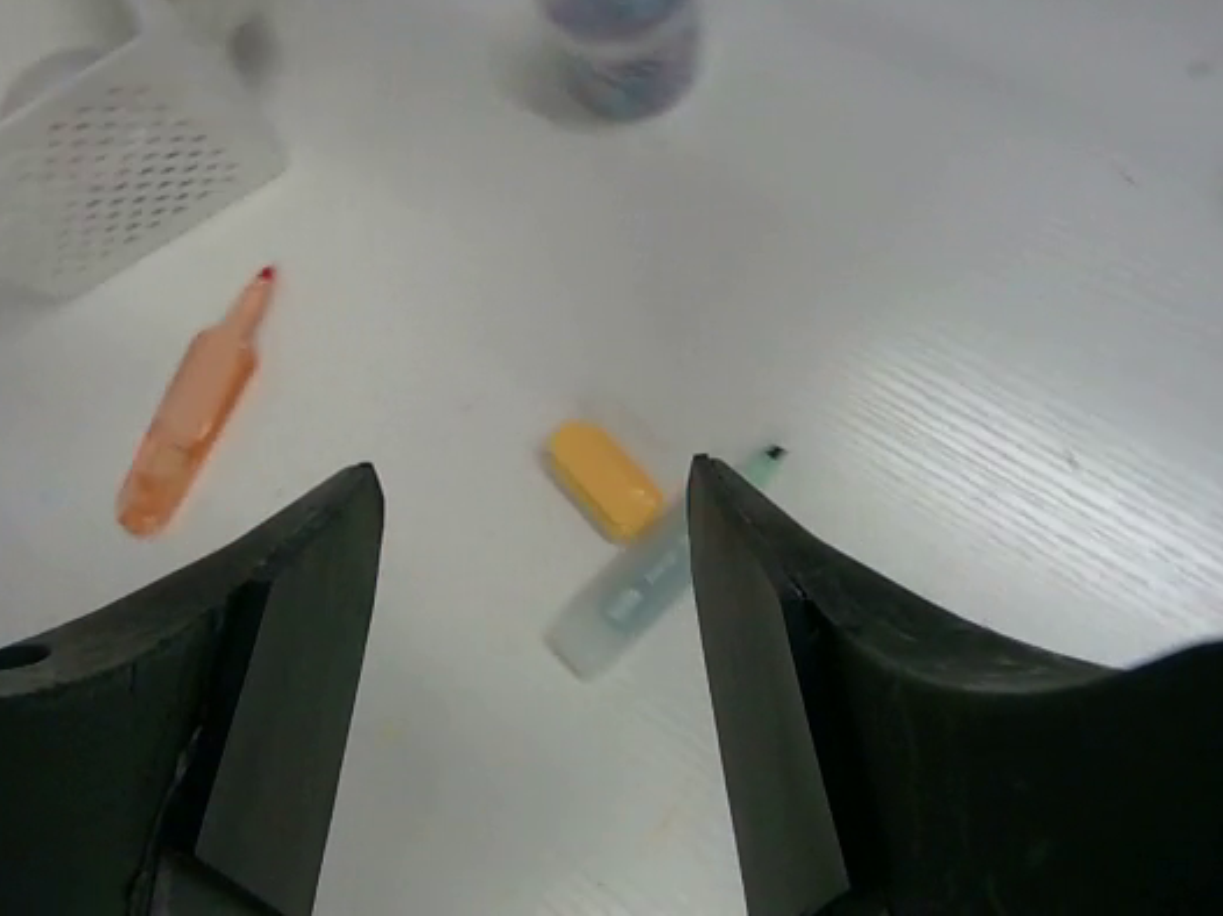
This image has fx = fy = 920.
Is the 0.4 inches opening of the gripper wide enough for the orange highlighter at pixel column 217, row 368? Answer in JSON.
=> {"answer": false}
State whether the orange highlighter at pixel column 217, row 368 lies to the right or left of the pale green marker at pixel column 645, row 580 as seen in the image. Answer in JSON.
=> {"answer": "left"}
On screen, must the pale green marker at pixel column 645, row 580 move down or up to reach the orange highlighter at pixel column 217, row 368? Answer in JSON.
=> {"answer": "up"}
